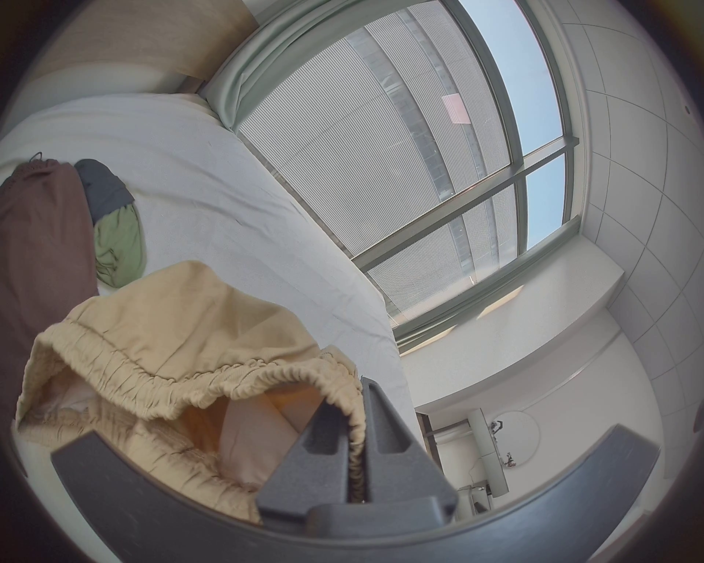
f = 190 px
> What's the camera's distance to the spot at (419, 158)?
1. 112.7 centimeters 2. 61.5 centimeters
1
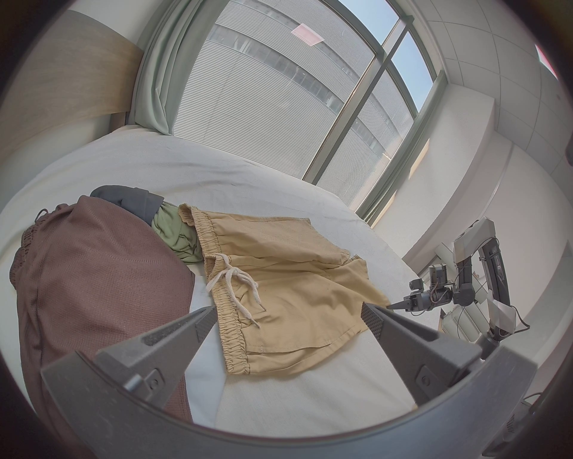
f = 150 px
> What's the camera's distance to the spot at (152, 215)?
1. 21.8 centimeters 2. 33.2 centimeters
1
